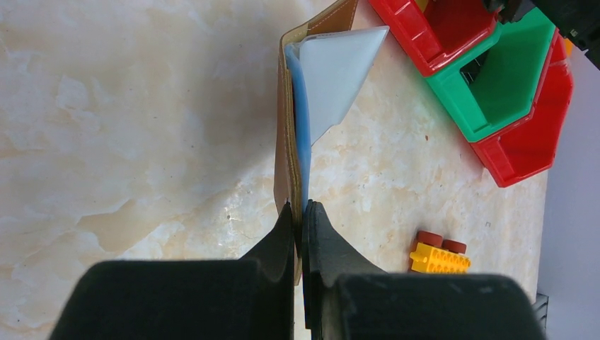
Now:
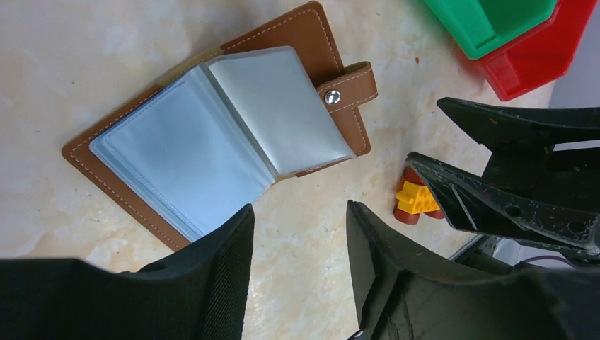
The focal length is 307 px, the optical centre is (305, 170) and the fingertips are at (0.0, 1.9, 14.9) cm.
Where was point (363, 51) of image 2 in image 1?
[385, 120]
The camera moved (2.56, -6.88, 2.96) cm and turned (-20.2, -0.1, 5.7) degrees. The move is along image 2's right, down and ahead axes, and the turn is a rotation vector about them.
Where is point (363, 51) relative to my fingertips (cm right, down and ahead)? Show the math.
Match in image 1: (385, 120)
Lens distortion: small
With the camera's turn undone = (385, 120) rotated by (20.2, 0.1, -5.7) degrees = (385, -13)
Parallax in y = -13 - 51 = -64 px
Pixels from centre = -13 - 170 = -183 px
Depth = (focal length * move down - pixels from centre * move ahead) / parallax = (307 * (-6.88) - (-183) * 2.96) / (-64) = (-2112.16 - (-541.68)) / (-64) = -1570.48 / (-64) = 24.5 cm
Right of the camera = (x - centre x) * depth / focal length = (363 - 305) * 24.5 / 307 = 4.6 cm
Down from the camera = (y - centre y) * depth / focal length = (51 - 170) * 24.5 / 307 = -9.5 cm
From the fingertips = (right, down, depth) - fingertips = (4.6, -9.5, 24.5) - (0.0, 1.9, 14.9) = (4.6, -11.4, 9.6) cm
Between the fingers? no
